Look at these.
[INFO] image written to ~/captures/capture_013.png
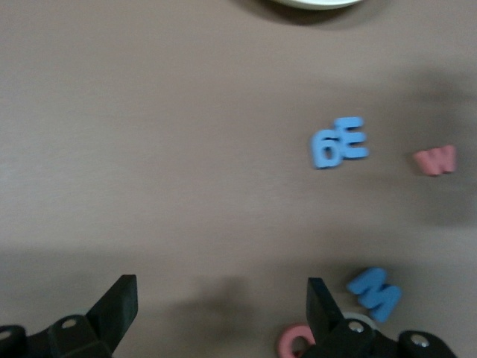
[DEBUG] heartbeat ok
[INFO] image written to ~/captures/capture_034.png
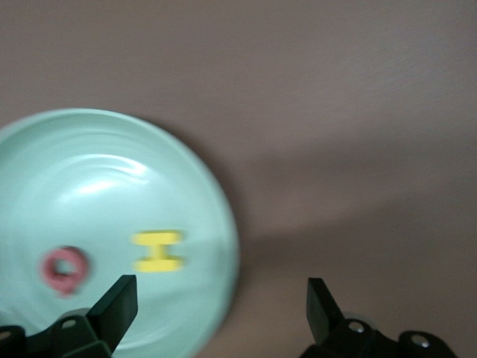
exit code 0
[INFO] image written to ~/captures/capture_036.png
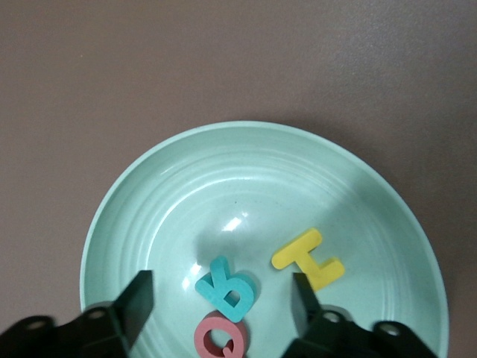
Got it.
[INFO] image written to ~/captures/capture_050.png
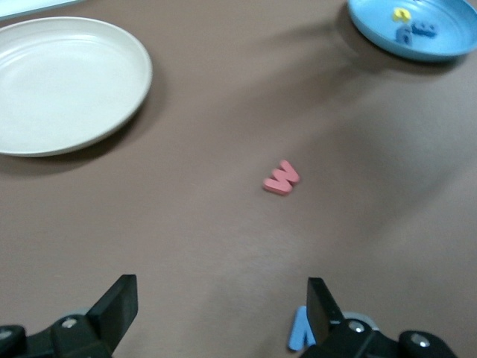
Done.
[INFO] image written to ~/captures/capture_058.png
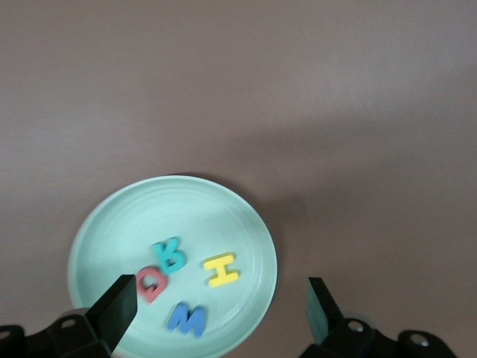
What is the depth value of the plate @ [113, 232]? about 29.0 centimetres
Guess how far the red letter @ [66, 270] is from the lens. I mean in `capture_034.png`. about 22.0 centimetres
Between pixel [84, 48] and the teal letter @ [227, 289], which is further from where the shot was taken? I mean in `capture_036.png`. pixel [84, 48]
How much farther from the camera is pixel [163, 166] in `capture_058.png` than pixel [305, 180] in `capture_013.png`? 4.9 centimetres
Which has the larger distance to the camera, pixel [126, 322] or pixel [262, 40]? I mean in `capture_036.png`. pixel [262, 40]
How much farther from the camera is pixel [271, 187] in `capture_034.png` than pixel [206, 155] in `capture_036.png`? 5.4 centimetres
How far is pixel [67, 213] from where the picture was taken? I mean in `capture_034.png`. about 21.9 centimetres
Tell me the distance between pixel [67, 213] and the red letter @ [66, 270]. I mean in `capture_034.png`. about 4.4 centimetres
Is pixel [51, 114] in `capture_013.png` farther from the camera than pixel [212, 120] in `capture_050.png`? no
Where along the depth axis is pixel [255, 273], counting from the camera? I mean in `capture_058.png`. about 31.2 centimetres
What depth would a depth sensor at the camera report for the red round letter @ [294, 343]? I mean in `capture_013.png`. about 22.5 centimetres
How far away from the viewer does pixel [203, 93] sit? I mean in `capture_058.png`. about 29.0 centimetres
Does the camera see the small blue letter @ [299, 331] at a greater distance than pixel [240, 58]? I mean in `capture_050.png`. no
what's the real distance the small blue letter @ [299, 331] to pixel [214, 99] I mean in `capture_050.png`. about 24.9 centimetres
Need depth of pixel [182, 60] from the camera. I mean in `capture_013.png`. about 24.5 centimetres
